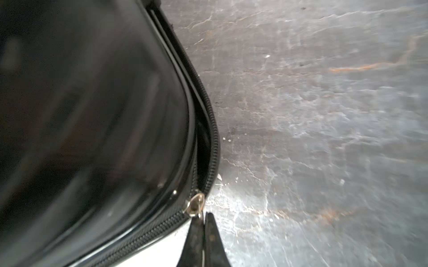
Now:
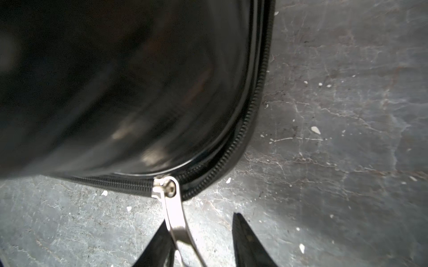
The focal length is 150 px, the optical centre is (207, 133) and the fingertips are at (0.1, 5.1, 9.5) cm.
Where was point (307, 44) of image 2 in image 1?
[217, 104]
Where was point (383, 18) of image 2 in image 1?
[264, 91]
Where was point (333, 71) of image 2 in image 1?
[232, 129]
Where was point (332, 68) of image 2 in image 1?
[232, 126]
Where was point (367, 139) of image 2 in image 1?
[251, 185]
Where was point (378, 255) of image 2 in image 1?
out of view
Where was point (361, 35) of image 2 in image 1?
[251, 102]
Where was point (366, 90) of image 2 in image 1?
[252, 146]
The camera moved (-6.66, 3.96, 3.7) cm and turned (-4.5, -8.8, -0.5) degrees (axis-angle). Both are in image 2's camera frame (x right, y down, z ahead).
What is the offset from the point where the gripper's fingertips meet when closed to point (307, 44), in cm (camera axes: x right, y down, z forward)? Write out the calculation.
Same point in image 1: (217, 104)
Lens distortion: small
With the camera's turn undone = (217, 104) rotated by (4.5, 8.8, 0.5) degrees = (241, 91)
Shift in x = 241 - 307 = -66 px
Pixels from centre = 241 - 207 = 34 px
Depth = (focal length * move right - pixels from centre * move ahead) / shift = (150 * (-6.66) - 34 * 3.7) / (-66) = (-999 - 125.8) / (-66) = -1124.8 / (-66) = 17.0 cm
Right of the camera: about 11.4 cm
Down from the camera: about -9.5 cm
From the fingertips = (right, down, depth) - fingertips = (11.4, -9.5, 17.0) - (0.1, 5.1, 9.5) = (11.3, -14.6, 7.5) cm
If I closed now, would that point be between the fingertips? no
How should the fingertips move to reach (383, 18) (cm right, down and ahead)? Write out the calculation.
Same point in image 1: (264, 91)
Lens distortion: small
With the camera's turn undone = (264, 91) rotated by (4.5, 8.8, 0.5) degrees = (295, 75)
Shift in x = 295 - 383 = -88 px
Pixels from centre = 295 - 207 = 88 px
Depth = (focal length * move right - pixels from centre * move ahead) / shift = (150 * (-6.66) - 88 * 3.7) / (-88) = (-999 - 325.6) / (-88) = -1324.6 / (-88) = 15.1 cm
Right of the camera: about 17.7 cm
Down from the camera: about -10.9 cm
From the fingertips = (right, down, depth) - fingertips = (17.7, -10.9, 15.1) - (0.1, 5.1, 9.5) = (17.6, -16.0, 5.6) cm
If I closed now, would that point be between the fingertips? no
